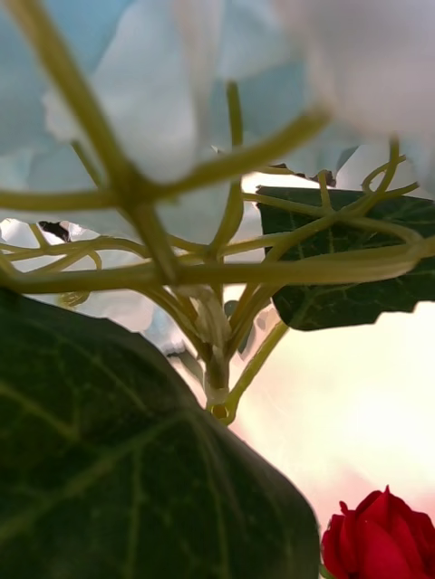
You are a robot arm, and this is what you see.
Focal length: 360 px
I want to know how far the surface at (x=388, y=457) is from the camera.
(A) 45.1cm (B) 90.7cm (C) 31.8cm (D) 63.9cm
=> C
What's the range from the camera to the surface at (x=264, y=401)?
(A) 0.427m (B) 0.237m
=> A
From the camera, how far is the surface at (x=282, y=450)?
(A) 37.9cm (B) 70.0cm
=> A
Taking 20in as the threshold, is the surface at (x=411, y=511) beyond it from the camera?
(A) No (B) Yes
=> A
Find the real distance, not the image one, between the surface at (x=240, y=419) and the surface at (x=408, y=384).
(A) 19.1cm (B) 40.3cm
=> A
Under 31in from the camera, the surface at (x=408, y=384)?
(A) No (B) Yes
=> B
